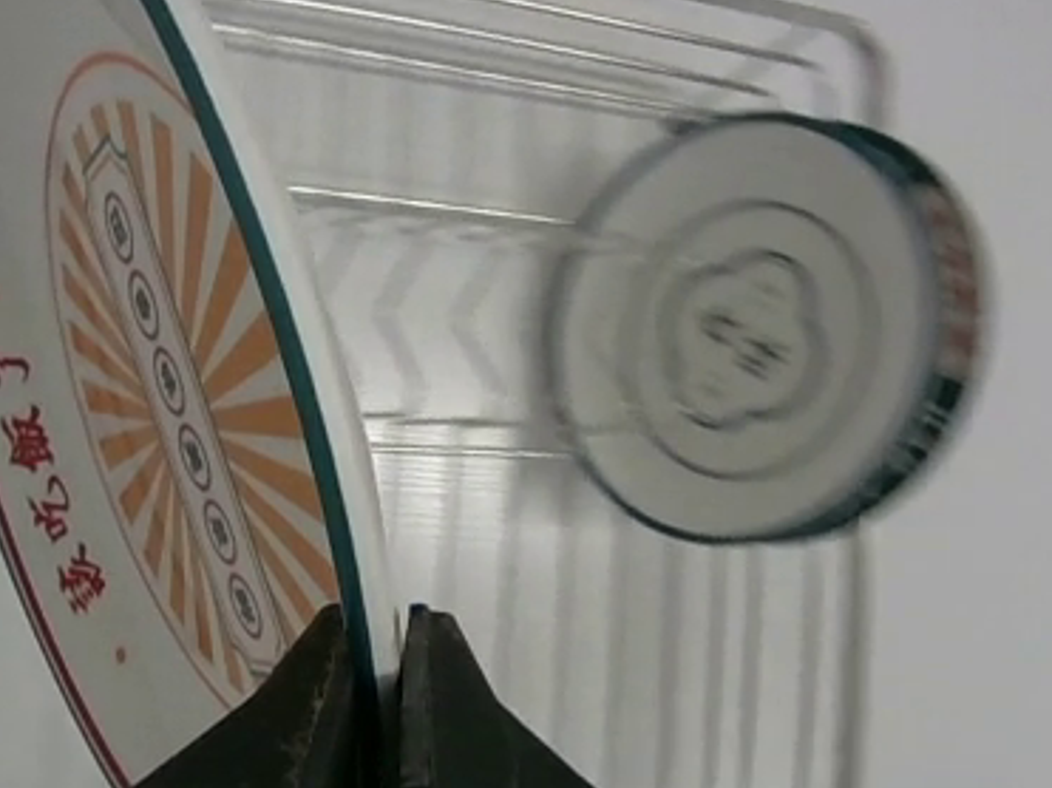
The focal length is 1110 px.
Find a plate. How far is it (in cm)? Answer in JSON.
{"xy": [764, 310], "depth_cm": 46.9}
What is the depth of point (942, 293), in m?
0.42
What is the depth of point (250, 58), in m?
0.48
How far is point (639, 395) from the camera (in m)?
0.53
